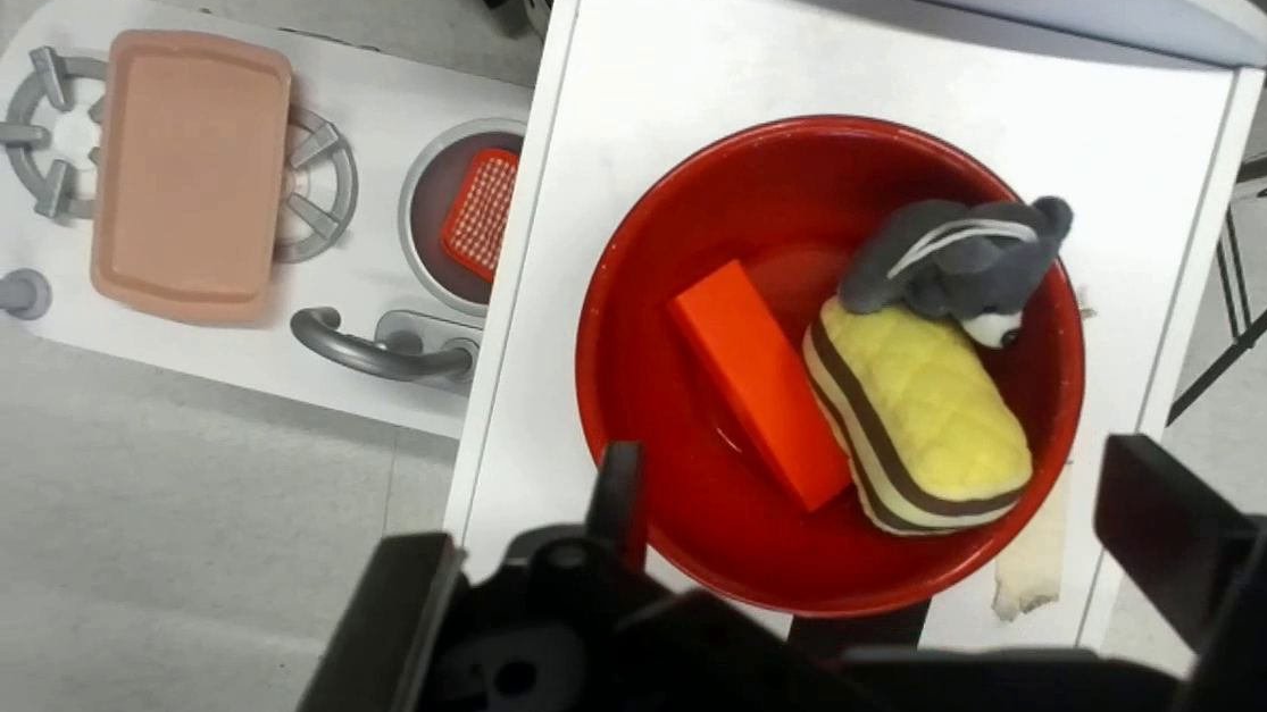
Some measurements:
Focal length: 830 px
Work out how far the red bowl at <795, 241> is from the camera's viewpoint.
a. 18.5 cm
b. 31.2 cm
b

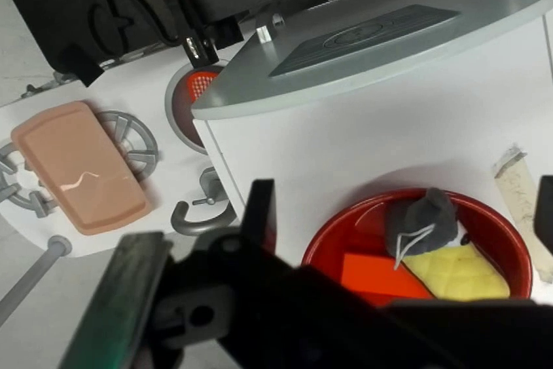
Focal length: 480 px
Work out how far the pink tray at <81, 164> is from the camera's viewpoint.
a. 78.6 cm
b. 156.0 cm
a

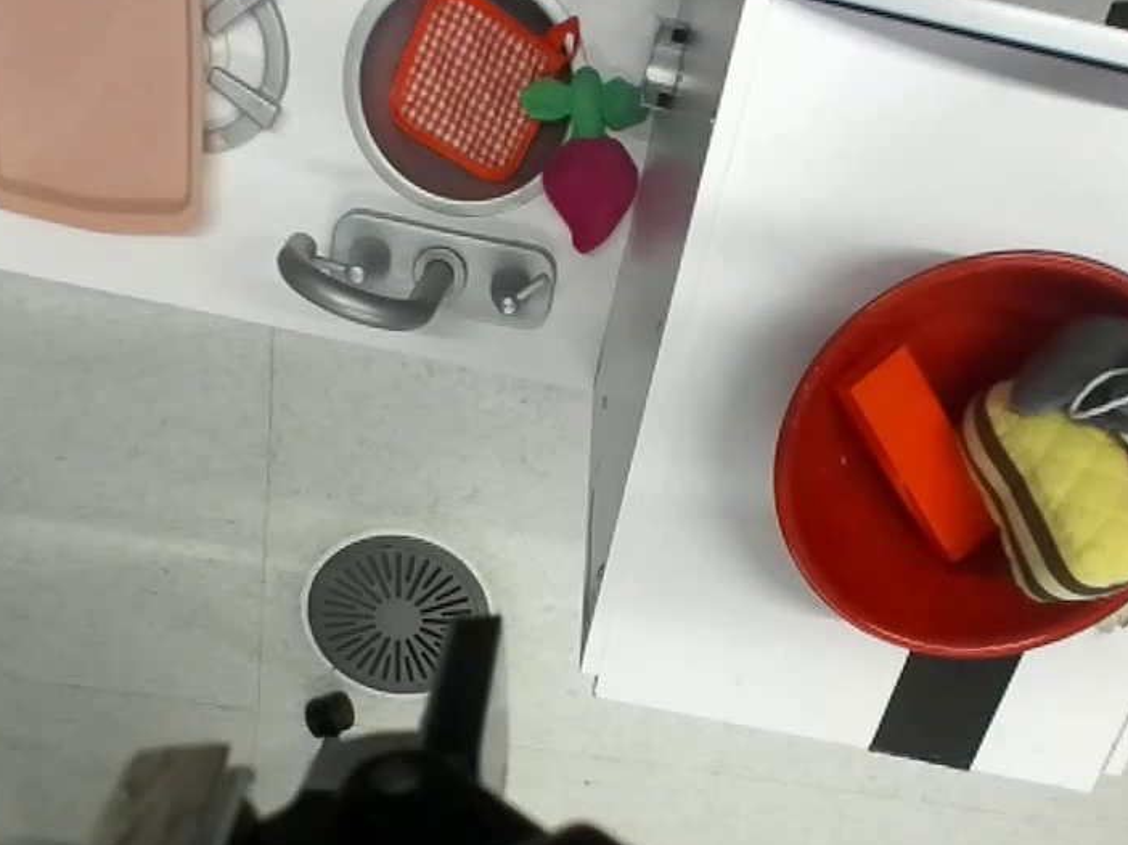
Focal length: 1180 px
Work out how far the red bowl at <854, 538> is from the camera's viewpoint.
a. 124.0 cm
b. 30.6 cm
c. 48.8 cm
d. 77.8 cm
c

